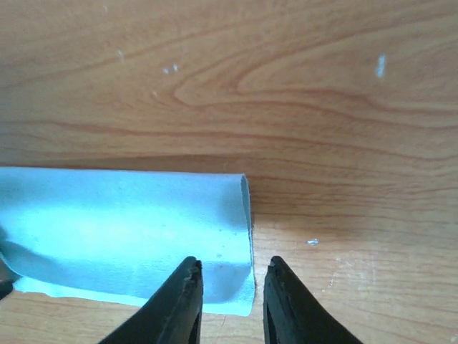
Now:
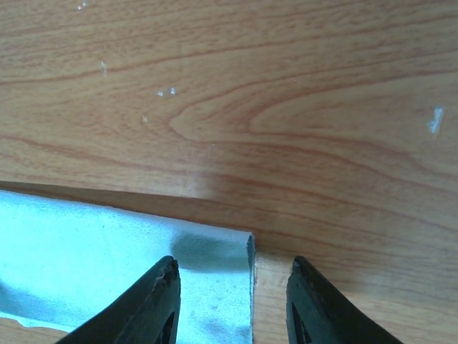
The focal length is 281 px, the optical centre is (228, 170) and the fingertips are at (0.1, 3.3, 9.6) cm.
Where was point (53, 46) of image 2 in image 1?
[80, 43]
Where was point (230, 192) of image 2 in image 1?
[226, 146]
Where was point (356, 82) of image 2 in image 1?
[315, 44]
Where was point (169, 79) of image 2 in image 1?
[172, 58]
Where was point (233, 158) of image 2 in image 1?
[227, 117]
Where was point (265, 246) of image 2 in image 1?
[258, 191]
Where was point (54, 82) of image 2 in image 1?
[80, 71]
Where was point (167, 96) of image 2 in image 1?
[171, 72]
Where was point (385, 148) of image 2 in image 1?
[345, 94]
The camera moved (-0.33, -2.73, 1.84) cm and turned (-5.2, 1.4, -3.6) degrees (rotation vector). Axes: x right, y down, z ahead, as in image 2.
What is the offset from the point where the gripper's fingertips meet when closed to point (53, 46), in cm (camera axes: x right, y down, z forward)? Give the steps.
In image 1: (80, 43)
Lens distortion: small
With the camera's turn undone = (80, 43) rotated by (5.2, -1.4, 3.6) degrees = (73, -1)
Shift in y = -1 - 46 = -47 px
Pixels from centre = -1 - 170 = -171 px
Depth = (focal length × move down - pixels from centre × move ahead) / shift = (281 × (-2.73) - (-171) × 1.84) / (-47) = (-767.13 - (-314.64)) / (-47) = -452.49 / (-47) = 9.6 cm
Right of the camera = (x - centre x) × depth / focal length = (53 - 228) × 9.6 / 281 = -6.0 cm
Down from the camera = (y - centre y) × depth / focal length = (46 - 170) × 9.6 / 281 = -4.2 cm
Offset = (right, down, depth) - fingertips = (-6.0, -4.2, 9.6) - (0.1, 3.3, 9.6) = (-6.1, -7.5, 0.0) cm
If I closed now, would that point be between the fingertips? no
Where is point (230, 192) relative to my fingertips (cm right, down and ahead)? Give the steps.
In image 1: (226, 146)
Lens distortion: small
With the camera's turn undone = (226, 146) rotated by (5.2, -1.4, 3.6) degrees = (221, 120)
Shift in y = 120 - 192 = -72 px
Pixels from centre = 120 - 170 = -50 px
Depth = (focal length × move down - pixels from centre × move ahead) / shift = (281 × (-2.73) - (-50) × 1.84) / (-72) = (-767.13 - (-92)) / (-72) = -675.13 / (-72) = 9.4 cm
Right of the camera = (x - centre x) × depth / focal length = (230 - 228) × 9.4 / 281 = 0.1 cm
Down from the camera = (y - centre y) × depth / focal length = (192 - 170) × 9.4 / 281 = 0.7 cm
Offset = (right, down, depth) - fingertips = (0.1, 0.7, 9.4) - (0.1, 3.3, 9.6) = (0.0, -2.6, -0.2) cm
If I closed now, would that point be between the fingertips? no
